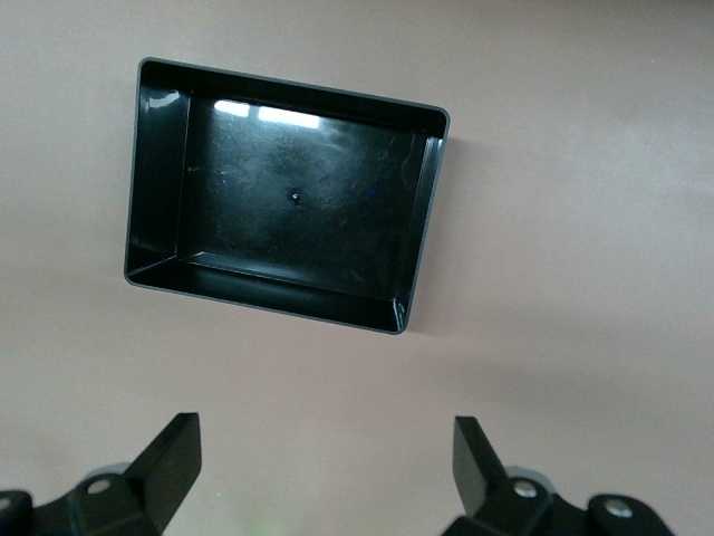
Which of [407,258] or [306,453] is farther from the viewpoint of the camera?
[306,453]

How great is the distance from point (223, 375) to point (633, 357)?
563 mm

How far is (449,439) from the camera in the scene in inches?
24.12

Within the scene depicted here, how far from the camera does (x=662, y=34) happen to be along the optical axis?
0.50 meters

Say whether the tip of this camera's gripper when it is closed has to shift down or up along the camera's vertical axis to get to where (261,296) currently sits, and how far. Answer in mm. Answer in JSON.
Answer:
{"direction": "up", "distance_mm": 27}

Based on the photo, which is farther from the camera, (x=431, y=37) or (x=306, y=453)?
(x=306, y=453)

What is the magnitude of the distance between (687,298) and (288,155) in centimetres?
54.8

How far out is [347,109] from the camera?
51.0 cm

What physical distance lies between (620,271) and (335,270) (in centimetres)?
37.0

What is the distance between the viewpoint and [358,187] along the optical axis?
21.74 inches

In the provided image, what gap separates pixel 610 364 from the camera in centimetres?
57.8

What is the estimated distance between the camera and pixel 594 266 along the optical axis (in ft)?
1.82

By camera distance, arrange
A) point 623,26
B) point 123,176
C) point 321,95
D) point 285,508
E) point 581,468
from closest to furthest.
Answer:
point 321,95 → point 623,26 → point 123,176 → point 581,468 → point 285,508

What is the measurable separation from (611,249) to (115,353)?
69.4cm

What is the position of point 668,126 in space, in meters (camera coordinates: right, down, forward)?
(0.373, -0.173, 0.517)

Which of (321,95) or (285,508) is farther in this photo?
(285,508)

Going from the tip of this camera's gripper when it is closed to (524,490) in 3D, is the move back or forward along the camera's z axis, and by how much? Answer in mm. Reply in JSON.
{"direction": "back", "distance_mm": 61}

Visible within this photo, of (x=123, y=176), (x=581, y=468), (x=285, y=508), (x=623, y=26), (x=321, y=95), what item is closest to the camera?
(x=321, y=95)

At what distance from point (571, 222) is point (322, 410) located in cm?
41.9

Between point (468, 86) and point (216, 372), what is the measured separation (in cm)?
50.6

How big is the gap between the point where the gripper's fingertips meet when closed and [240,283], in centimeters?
41.6

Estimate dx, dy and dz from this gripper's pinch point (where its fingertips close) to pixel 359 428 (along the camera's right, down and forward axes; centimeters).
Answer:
(1.1, 16.7, 45.4)

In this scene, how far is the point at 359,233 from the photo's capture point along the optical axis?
1.850 feet

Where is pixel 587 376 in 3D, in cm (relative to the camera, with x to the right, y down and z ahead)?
(30.9, 14.6, 58.3)

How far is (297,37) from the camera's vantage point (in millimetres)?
522

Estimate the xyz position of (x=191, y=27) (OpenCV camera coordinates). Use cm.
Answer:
(-20.8, -29.9, 52.8)

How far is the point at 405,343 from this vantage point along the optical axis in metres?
0.59
